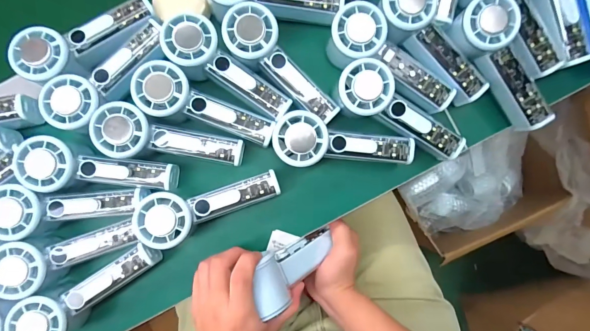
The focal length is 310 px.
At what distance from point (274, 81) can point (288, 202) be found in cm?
14.1

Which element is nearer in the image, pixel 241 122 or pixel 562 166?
pixel 241 122

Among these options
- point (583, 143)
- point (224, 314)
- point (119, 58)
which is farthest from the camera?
point (583, 143)

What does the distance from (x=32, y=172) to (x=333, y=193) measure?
12.75 inches

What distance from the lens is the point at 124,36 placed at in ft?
1.145

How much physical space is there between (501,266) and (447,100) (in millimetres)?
984

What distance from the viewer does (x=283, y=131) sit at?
12.68 inches

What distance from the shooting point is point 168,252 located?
0.371 meters

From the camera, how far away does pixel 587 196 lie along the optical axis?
689 millimetres

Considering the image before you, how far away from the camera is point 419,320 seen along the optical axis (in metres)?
0.436

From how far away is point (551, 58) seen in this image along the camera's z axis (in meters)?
0.353

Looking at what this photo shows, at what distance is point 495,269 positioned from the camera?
107.2 centimetres

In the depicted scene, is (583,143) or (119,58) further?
(583,143)

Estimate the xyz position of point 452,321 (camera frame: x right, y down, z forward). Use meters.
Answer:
(0.223, 0.222, 0.444)

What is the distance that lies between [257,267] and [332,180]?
0.137 meters

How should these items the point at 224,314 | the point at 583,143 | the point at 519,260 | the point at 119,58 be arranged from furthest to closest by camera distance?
the point at 519,260 > the point at 583,143 > the point at 119,58 > the point at 224,314

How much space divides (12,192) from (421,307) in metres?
0.518

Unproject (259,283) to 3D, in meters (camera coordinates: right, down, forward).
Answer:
(-0.036, 0.120, 0.314)

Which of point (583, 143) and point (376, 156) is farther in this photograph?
point (583, 143)

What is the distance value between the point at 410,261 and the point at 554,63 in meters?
0.306

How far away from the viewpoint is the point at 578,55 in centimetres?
35.2

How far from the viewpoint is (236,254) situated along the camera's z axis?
1.032 feet

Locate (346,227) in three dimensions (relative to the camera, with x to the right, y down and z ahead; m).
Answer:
(0.063, 0.078, 0.387)
